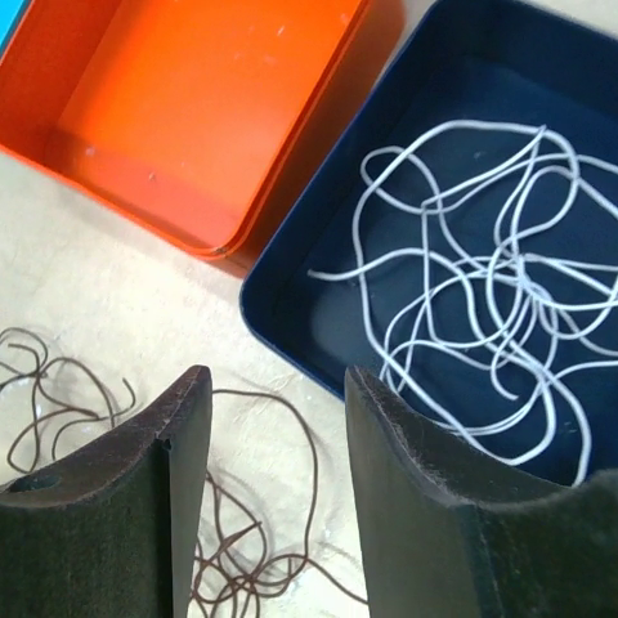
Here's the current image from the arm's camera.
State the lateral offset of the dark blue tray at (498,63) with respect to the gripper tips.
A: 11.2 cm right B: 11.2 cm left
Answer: A
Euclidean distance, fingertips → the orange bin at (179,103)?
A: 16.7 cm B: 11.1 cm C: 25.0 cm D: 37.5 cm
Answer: C
